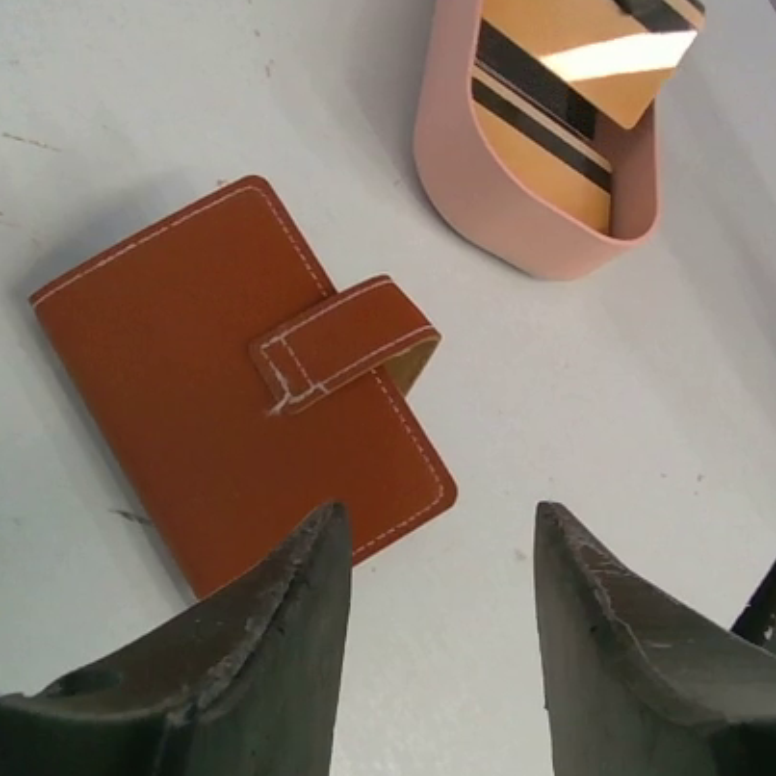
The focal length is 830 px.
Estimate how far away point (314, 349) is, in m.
0.216
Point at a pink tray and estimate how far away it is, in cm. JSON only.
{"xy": [493, 210], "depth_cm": 30.5}
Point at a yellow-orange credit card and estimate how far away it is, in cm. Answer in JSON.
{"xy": [611, 52], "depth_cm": 34.0}
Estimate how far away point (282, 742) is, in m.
0.087
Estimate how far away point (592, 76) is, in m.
0.344
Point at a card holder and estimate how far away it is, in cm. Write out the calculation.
Position in the image: (243, 370)
Endpoints: (173, 214), (367, 556)
Apparent span = √((367 − 173)² + (556 − 214)²) = 393 px
Physical span ≈ 10.4 cm
Distance = focal length × physical span ÷ apparent span = 830 × 10.4 ÷ 393 = 22.0 cm
